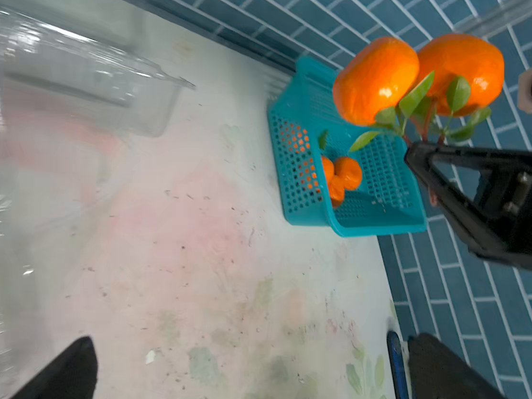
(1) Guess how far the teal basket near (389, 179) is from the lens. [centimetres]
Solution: 69.7 cm
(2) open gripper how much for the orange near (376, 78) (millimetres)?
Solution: 44 mm
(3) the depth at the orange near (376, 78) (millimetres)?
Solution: 228 mm
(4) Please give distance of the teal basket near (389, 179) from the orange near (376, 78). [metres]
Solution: 0.523 m
